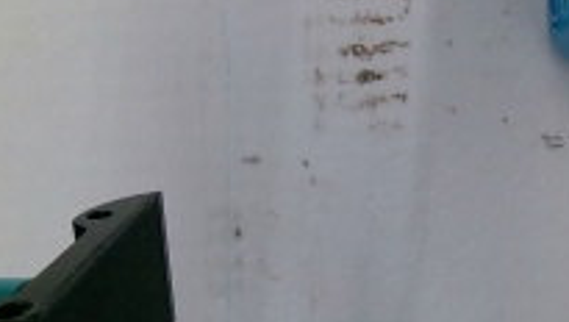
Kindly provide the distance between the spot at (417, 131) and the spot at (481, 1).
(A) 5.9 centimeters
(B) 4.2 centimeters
(A)
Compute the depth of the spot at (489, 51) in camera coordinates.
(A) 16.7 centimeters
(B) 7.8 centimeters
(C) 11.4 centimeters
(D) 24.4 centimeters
(D)
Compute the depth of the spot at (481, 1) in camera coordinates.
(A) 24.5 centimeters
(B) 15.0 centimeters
(A)
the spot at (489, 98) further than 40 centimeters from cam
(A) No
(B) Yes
(A)
